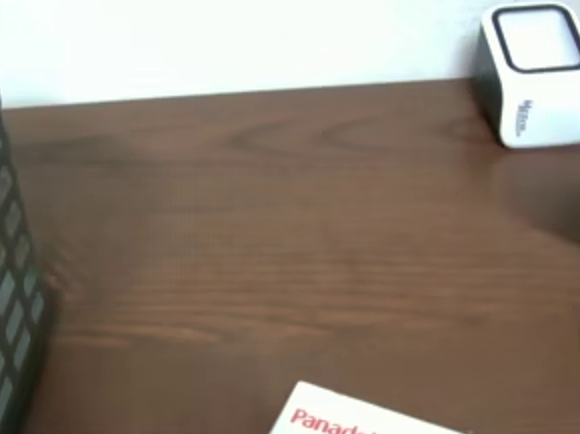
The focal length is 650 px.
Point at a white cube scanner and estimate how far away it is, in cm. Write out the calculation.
Pixel: (535, 71)
Edge pixels: (538, 3), (538, 147)
Span in pixels = 147 - 3 = 144 px
Physical span ≈ 13.1 cm
Distance = focal length × physical span / span in pixels = 650 × 13.1 / 144 = 59.1 cm
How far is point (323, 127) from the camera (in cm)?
61.6
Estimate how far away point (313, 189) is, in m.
0.547
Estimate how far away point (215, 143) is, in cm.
60.7
